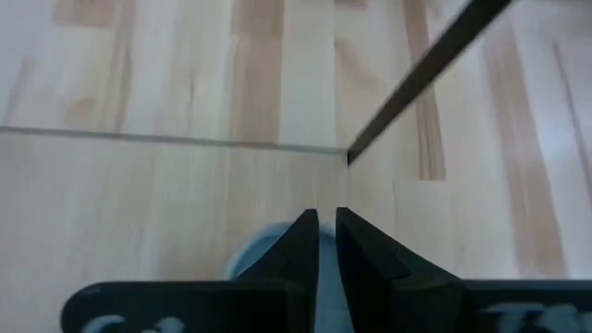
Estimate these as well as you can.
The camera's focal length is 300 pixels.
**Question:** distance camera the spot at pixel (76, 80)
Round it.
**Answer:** 21 cm

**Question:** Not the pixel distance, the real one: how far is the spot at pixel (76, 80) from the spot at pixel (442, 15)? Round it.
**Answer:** 31 cm

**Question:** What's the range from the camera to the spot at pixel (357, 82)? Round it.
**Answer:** 24 cm

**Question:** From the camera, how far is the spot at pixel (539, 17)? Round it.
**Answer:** 29 cm

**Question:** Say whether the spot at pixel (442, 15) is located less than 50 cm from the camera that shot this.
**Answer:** yes

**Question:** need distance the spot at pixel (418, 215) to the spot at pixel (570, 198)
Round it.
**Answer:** 13 cm

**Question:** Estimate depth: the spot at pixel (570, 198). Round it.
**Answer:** 24 cm

